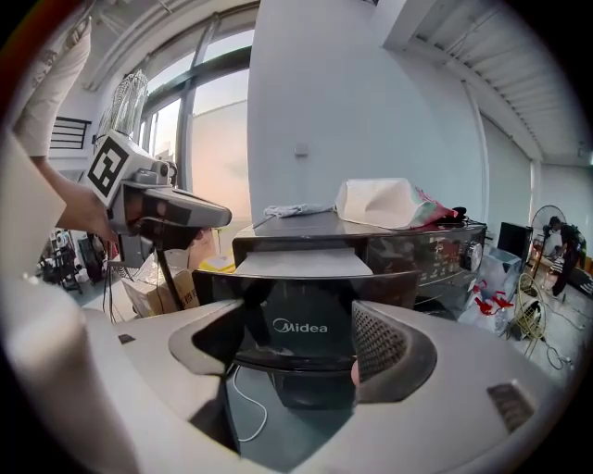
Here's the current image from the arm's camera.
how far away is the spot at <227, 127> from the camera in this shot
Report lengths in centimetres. About 117.0 cm.
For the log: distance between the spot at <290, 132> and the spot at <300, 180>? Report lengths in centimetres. About 35.0 cm.
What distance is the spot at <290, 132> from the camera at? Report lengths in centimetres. About 83.9 cm.
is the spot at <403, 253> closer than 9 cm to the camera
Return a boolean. False
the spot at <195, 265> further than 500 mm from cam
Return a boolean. True
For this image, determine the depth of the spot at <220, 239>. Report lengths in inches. About 48.0 in.
